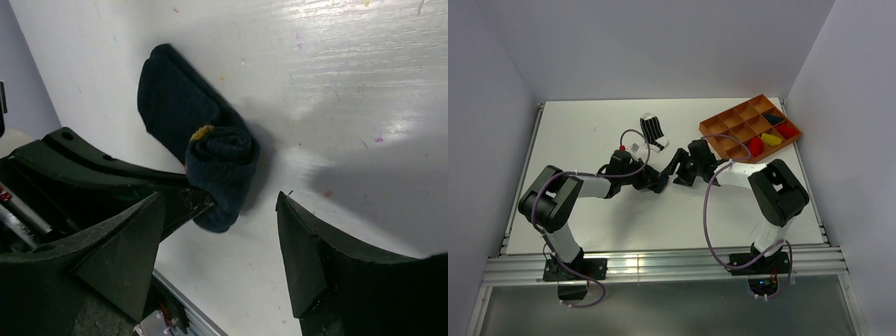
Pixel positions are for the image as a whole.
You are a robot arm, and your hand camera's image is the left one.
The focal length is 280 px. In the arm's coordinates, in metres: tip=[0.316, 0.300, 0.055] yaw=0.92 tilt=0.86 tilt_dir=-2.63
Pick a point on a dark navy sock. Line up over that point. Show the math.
Dark navy sock: pixel (176, 98)
Going straight down, the gripper lands at: (255, 180)
Gap right in the picture ≈ -0.083 m
Gap up in the picture ≈ 0.028 m
Picture right, in the arm's axes = (cos(yaw), sin(yaw)) = (cos(0.92), sin(0.92)) = (0.606, 0.796)
Picture up, in the arm's axes = (-sin(yaw), cos(yaw)) = (-0.796, 0.606)
Move = gap right · picture right + gap up · picture up = -0.083 · (0.606, 0.796) + 0.028 · (-0.796, 0.606) = (-0.073, -0.049) m
Goal = tip + move = (0.316, 0.300) + (-0.073, -0.049) = (0.243, 0.251) m
Length of the move = √((-0.073)² + (-0.049)²) = 0.088 m
Lined up before the move (within 0.02 m)? 0.088 ≥ 0.02, so no
